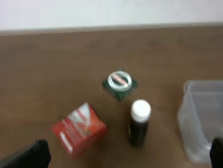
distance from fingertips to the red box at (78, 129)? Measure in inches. I'd put it at 9.8in.
